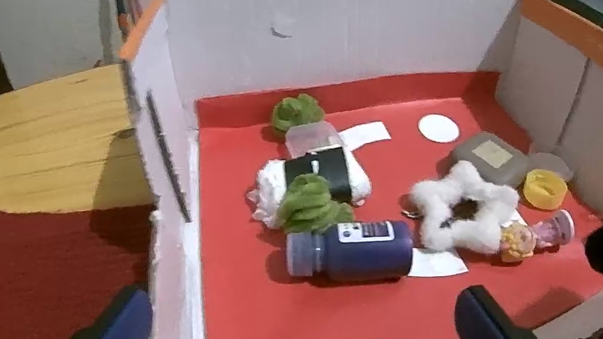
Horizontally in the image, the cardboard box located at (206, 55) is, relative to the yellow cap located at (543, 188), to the left.
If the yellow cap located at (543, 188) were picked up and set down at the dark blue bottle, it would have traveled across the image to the left.
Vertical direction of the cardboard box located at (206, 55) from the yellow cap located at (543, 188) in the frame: up
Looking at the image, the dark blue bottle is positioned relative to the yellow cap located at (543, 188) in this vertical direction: down.
